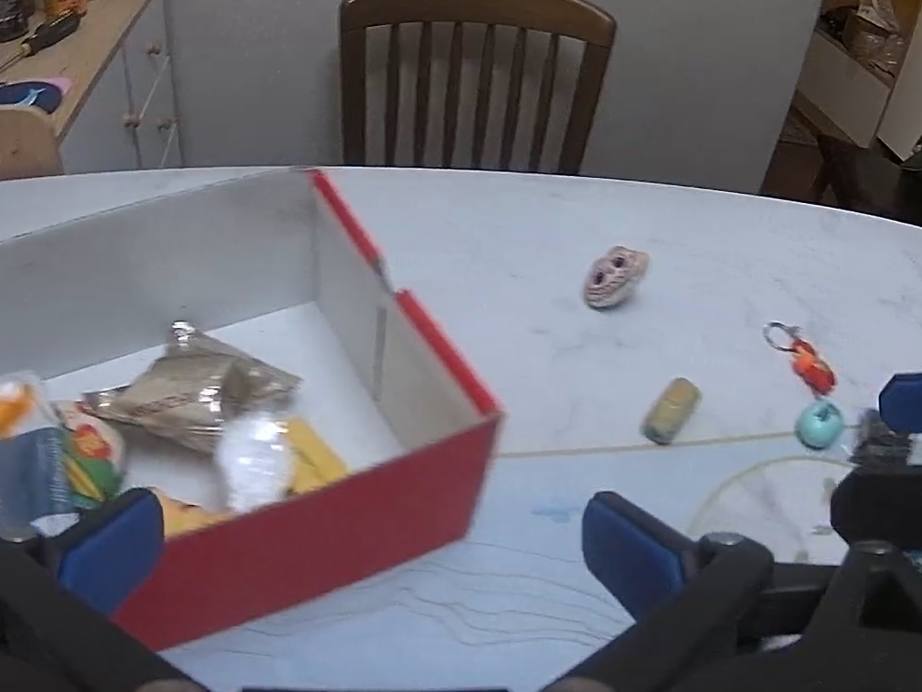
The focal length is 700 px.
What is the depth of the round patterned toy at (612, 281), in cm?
51.7
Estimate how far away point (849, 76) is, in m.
2.344
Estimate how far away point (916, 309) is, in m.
0.535
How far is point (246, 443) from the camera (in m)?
0.338
